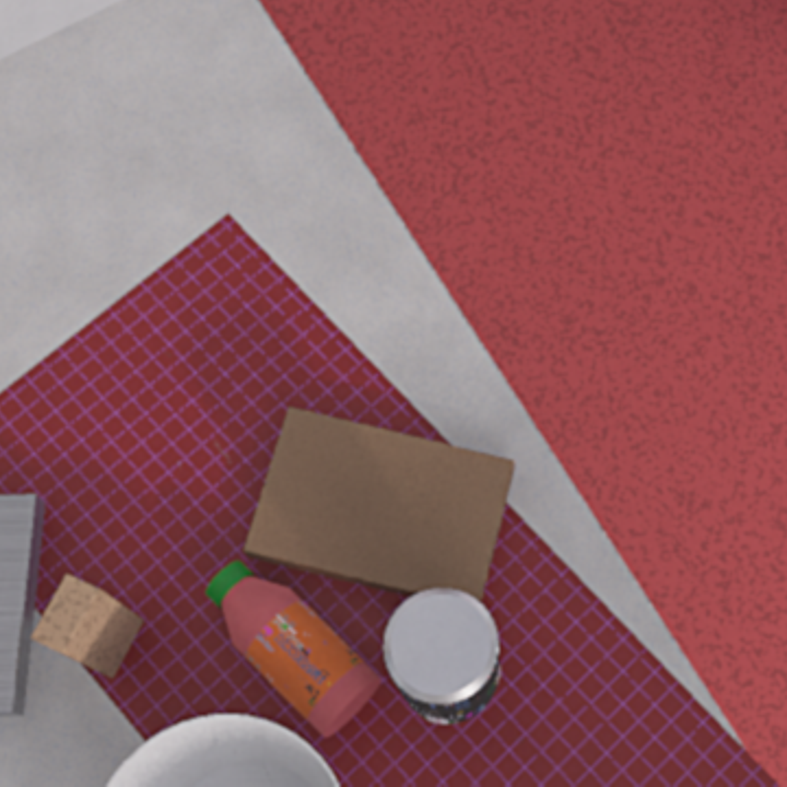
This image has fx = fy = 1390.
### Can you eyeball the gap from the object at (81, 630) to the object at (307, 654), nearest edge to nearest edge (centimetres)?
4.7 centimeters.

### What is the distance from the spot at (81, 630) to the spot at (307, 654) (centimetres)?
13.6 centimeters.

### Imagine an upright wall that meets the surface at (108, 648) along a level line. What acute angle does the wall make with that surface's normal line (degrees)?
90 degrees.

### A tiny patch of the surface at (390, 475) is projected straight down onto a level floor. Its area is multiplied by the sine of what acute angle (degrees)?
90 degrees.

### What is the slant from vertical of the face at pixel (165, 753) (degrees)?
10 degrees.

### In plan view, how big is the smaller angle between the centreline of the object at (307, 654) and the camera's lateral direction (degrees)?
45 degrees.

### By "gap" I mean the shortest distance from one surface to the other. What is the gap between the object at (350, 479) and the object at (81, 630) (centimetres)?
7.9 centimeters.

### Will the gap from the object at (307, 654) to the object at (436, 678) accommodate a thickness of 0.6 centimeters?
Yes.

